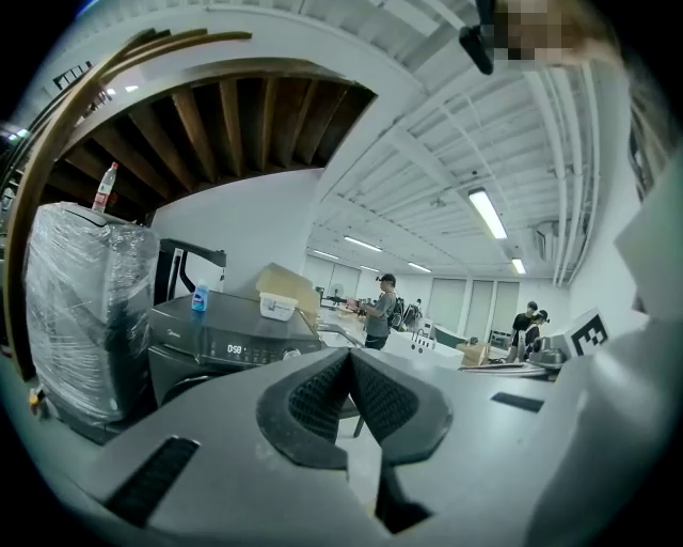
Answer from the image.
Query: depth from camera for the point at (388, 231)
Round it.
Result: 3.5 meters.
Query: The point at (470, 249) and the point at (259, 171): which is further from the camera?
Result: The point at (470, 249).
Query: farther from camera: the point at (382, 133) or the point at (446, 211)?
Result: The point at (446, 211).
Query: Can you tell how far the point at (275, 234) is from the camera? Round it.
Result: 1.8 meters.
